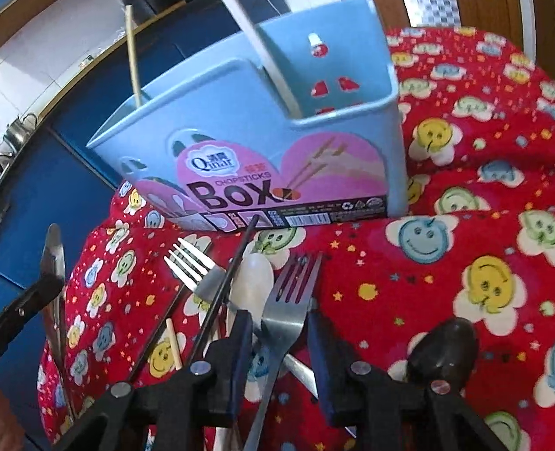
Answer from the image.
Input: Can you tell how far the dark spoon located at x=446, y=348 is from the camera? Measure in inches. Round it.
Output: Around 3 in.
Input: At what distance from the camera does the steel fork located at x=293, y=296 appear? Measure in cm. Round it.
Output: Around 13 cm.
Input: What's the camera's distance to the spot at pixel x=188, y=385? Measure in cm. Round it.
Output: Around 7 cm.
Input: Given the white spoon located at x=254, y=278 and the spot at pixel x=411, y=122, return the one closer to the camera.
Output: The white spoon located at x=254, y=278.
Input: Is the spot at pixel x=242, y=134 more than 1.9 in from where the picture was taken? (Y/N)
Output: Y.
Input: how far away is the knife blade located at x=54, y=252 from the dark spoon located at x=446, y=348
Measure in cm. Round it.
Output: Around 25 cm.
